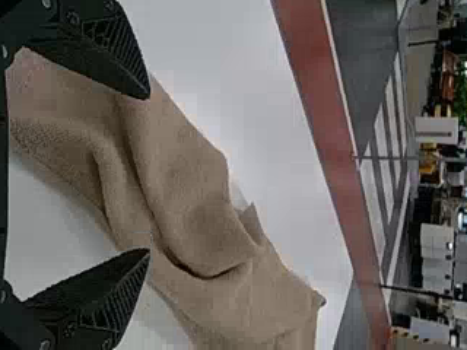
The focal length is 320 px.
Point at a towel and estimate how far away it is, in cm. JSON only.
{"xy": [118, 143], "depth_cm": 27.9}
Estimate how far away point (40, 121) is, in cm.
22.4
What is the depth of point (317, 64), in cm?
268.6
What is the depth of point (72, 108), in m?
0.243
